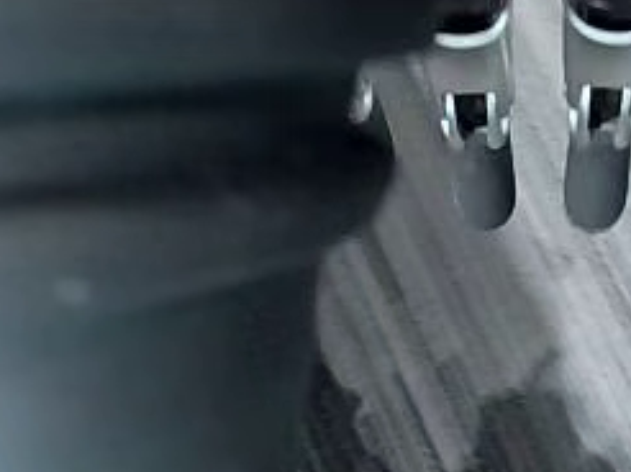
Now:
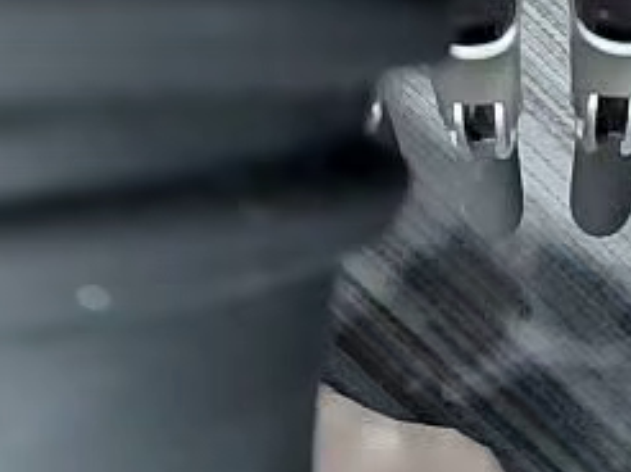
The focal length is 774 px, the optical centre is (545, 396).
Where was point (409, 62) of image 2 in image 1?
on the gripper
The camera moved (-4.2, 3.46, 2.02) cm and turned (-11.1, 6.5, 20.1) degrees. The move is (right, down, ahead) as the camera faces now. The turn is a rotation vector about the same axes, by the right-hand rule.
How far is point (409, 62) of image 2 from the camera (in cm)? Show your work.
Match in image 1: it moves with the camera, so can't triangulate
Depth by eye ≈ 5.6 cm
